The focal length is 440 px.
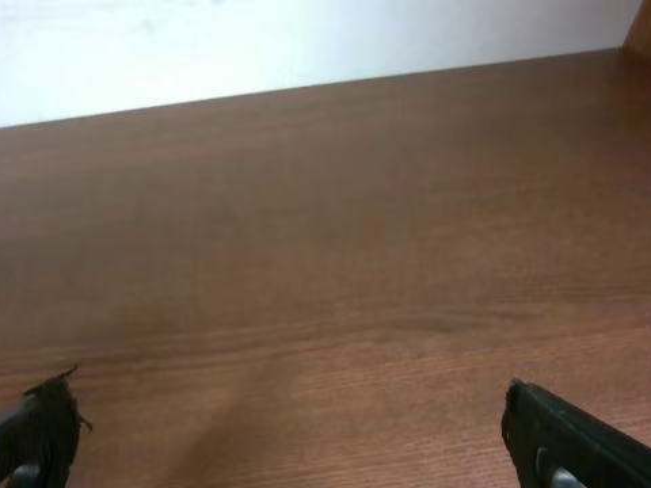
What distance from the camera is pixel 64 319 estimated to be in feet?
0.982

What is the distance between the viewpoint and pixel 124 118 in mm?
545

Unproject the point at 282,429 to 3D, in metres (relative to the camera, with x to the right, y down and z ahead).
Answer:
(-0.024, 0.101, 0.240)

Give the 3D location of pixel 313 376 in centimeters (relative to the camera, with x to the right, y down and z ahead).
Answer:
(-0.7, 7.9, 26.4)

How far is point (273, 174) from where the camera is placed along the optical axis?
1.427ft

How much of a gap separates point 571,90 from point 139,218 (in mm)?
525

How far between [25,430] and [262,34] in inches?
21.78

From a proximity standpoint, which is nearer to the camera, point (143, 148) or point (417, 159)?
point (417, 159)

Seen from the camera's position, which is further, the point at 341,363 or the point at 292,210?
the point at 292,210

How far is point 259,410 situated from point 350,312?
8.9 cm

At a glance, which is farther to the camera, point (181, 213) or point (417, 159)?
point (417, 159)

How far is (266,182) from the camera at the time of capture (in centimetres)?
42.5

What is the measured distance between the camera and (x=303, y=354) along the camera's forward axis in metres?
0.275

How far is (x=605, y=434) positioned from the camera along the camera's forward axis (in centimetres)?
7.2

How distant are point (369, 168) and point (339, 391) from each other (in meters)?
0.242

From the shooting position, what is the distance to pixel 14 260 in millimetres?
348

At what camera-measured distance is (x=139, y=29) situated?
50.7 centimetres
